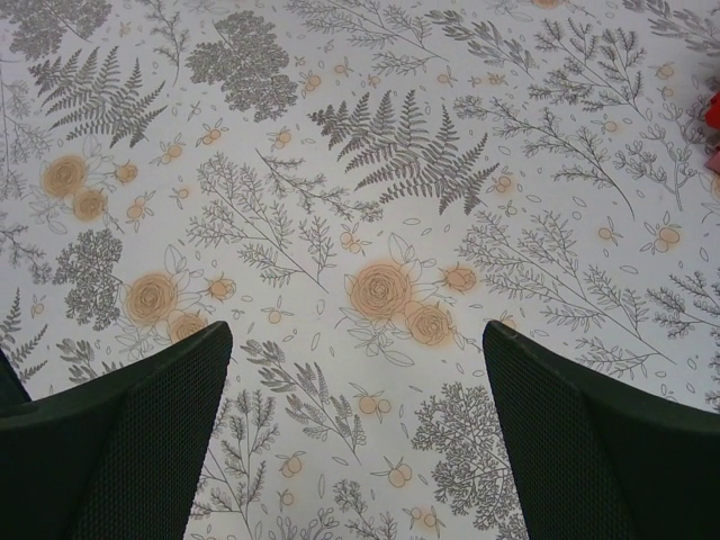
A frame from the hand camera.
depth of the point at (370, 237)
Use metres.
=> Around 0.325 metres.
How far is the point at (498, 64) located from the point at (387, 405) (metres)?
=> Roughly 0.285 metres.
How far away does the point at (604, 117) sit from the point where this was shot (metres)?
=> About 0.336 metres from the camera.
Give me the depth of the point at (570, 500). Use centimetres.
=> Somewhere near 8.8 centimetres.
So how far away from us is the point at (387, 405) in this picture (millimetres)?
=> About 287 millimetres.
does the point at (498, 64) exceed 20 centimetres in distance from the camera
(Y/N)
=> Y
